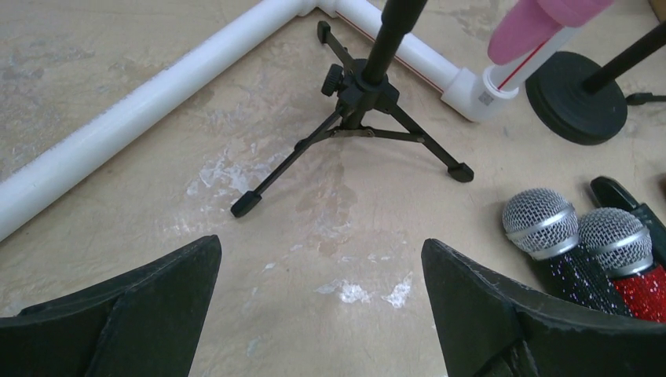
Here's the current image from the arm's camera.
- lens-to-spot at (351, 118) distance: 255 mm
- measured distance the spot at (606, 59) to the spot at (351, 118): 355 mm
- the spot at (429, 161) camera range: 295 mm
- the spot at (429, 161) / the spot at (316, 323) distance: 163 mm
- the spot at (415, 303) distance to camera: 249 mm
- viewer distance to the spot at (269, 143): 271 mm
